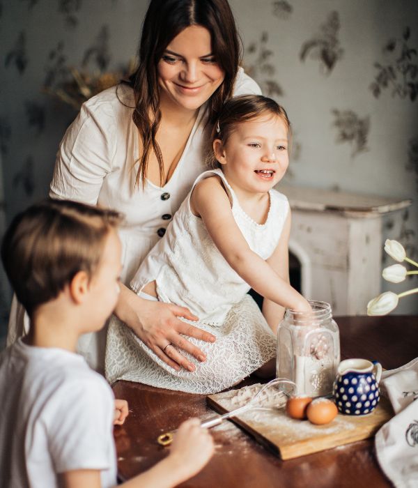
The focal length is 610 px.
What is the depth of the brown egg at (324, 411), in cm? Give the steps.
Edges: (306, 412), (338, 412)
Physical size ≈ 5.6 cm
Size in the image = 338 - 306 = 32 px
Depth = focal length × physical size / size in the image = 610 × 5.6 / 32 = 106.8 cm
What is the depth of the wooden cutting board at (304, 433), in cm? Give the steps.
Edges: (207, 399), (391, 418)
Physical size ≈ 32.3 cm
Size in the image = √((391 - 207)² + (418 - 399)²) = 185 px
Depth = focal length × physical size / size in the image = 610 × 32.3 / 185 = 106.5 cm
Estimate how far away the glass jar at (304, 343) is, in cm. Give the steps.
Edges: (310, 300), (310, 397)
Physical size ≈ 18.9 cm
Size in the image = 397 - 300 = 97 px
Depth = focal length × physical size / size in the image = 610 × 18.9 / 97 = 118.9 cm
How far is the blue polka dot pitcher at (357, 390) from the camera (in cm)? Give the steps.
Edges: (357, 358), (357, 415)
Physical size ≈ 10.3 cm
Size in the image = 415 - 358 = 57 px
Depth = focal length × physical size / size in the image = 610 × 10.3 / 57 = 110.2 cm
